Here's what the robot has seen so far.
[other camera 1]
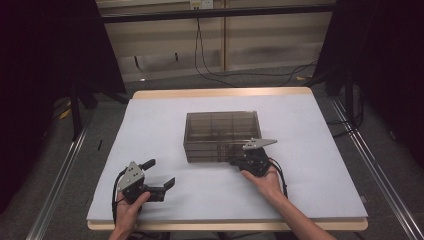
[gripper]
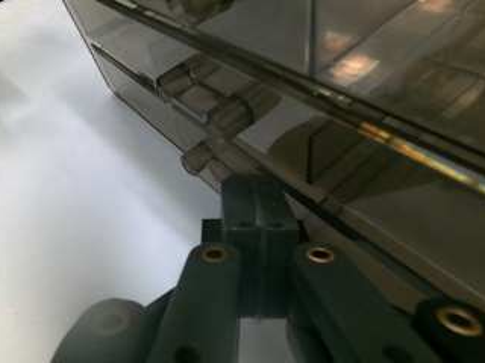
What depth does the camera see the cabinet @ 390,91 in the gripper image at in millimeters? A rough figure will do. The depth is 54 mm.
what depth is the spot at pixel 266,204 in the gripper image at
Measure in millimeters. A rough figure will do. 82 mm.
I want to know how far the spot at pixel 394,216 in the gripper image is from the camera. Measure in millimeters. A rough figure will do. Somewhere near 68 mm.
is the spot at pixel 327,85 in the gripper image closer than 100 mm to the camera yep
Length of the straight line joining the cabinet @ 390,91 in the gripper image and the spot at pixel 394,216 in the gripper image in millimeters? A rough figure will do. I get 27 mm.
